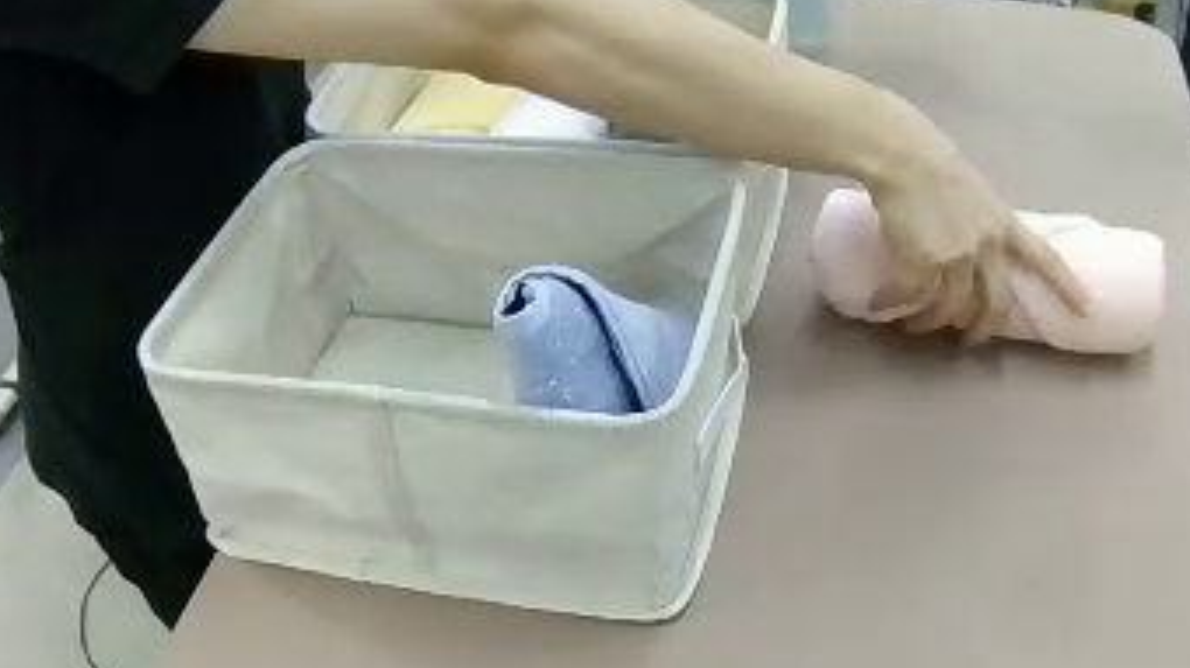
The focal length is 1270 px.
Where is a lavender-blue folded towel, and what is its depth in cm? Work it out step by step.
Pixel: (586, 334)
Edges: (589, 410), (597, 284)
Apparent size = √((597 − 589)² + (410 − 284)²) = 126 px
True size ≈ 5.8 cm
Distance from the camera = focal length × true size / apparent size = 1270 × 5.8 / 126 = 58.5 cm
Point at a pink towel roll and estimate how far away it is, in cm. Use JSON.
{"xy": [1118, 292], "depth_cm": 69.9}
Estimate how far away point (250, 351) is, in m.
0.717
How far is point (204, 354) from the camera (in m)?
0.672
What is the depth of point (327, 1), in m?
0.585
